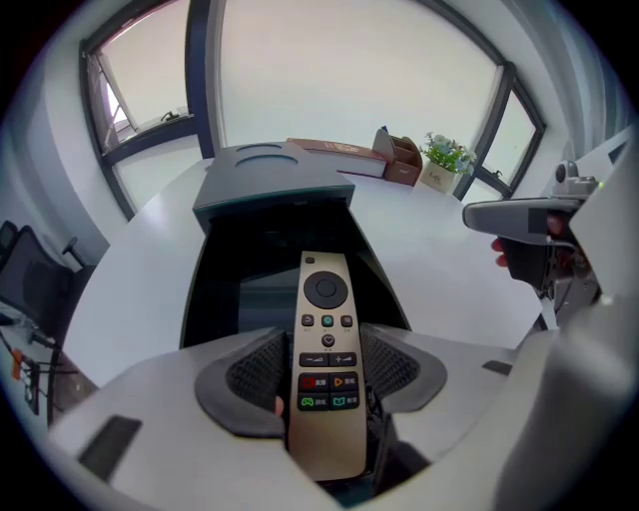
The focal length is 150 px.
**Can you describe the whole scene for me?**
A gripper with dark textured pads holds a gold remote control above an open black container on a white table. A flat box, a brown organizer and a potted plant with pale flowers sit further back on the table, in front of large windows. A second gripper is visible on the right and a black mesh chair is on the left.

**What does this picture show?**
It shows a wide-angle view of a gripper holding a remote control over an open dark box on a white table.

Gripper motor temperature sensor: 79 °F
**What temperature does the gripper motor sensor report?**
79 °F

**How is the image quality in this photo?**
The room is lit well enough to see clearly, though the fisheye lens bends the view and darkens the corners.

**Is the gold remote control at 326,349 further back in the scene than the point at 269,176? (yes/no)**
no

